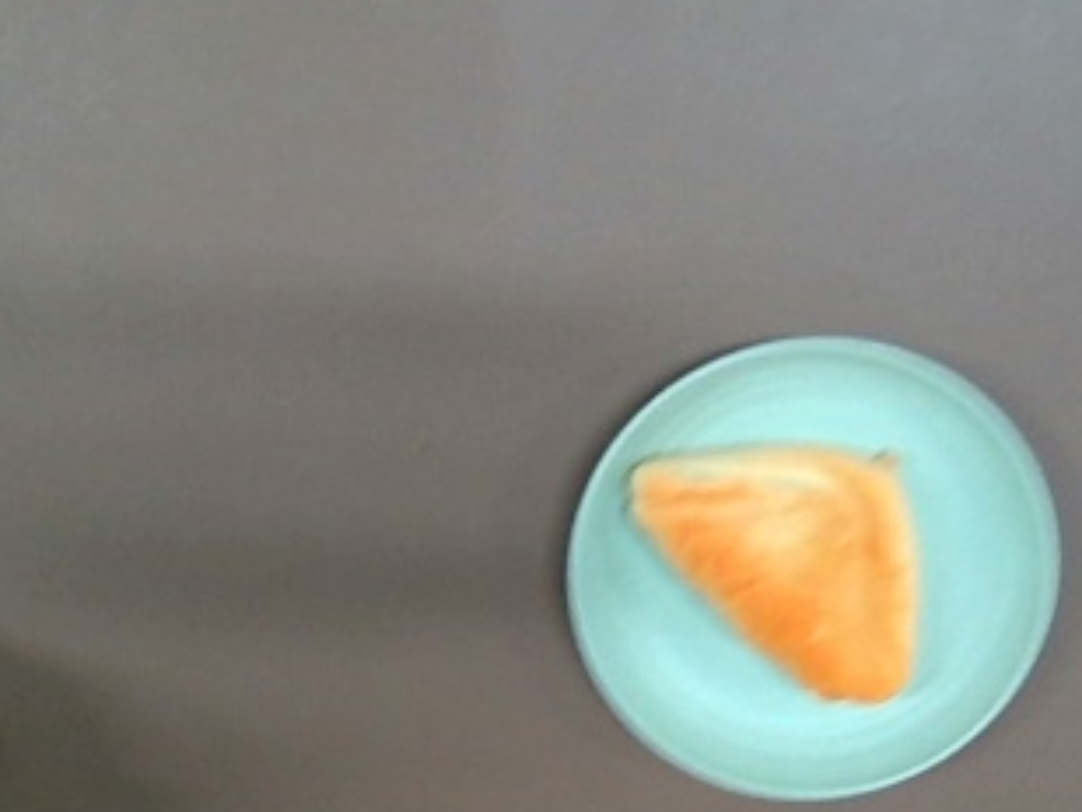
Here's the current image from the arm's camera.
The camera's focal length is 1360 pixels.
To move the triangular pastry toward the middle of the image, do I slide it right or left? Left.
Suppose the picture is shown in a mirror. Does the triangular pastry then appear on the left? Yes.
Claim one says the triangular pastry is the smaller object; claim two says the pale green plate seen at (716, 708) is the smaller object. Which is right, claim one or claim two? Claim one.
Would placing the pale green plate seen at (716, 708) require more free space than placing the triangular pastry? Yes.
